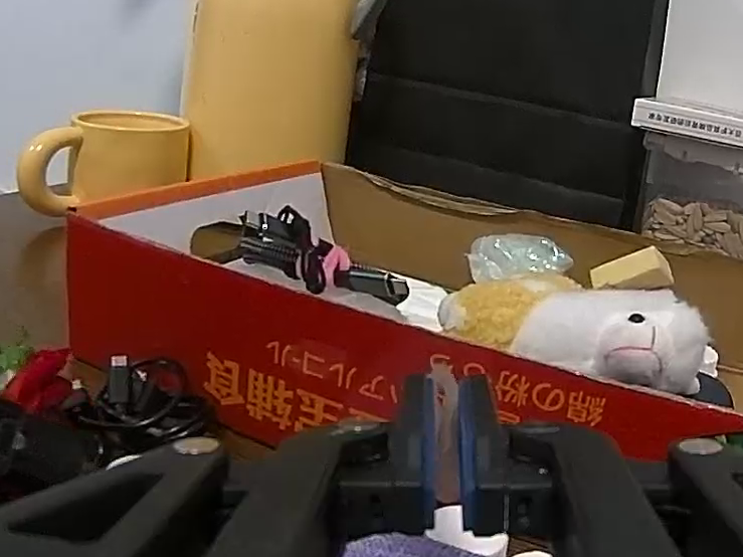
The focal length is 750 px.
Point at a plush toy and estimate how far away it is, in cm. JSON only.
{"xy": [629, 335], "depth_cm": 27.9}
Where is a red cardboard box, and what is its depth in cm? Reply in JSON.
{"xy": [277, 358], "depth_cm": 26.6}
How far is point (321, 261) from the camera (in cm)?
33.7
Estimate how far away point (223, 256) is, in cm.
40.5
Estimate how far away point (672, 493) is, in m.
0.09
